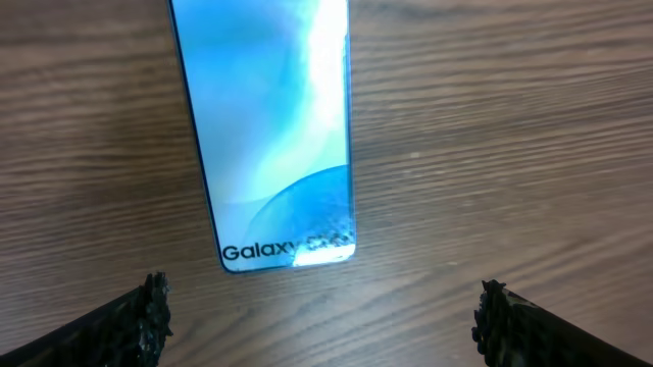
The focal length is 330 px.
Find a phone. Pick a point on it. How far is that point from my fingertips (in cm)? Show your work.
Where the fingertips would meet: at (324, 301), depth ≈ 9.5 cm
Phone: at (263, 47), depth ≈ 14.9 cm
Ahead = object depth - fingertip depth = 14.9 - 9.5 = 5.4 cm
Right of the fingertips ≈ -2.8 cm
Down from the fingertips ≈ -9.6 cm
Distance = √(ahead² + right² + down²) = √(5.4² + (-2.8)² + (-9.6)²) = 11.4 cm
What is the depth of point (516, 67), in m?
0.176
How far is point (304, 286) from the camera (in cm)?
20.4
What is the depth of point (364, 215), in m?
0.193
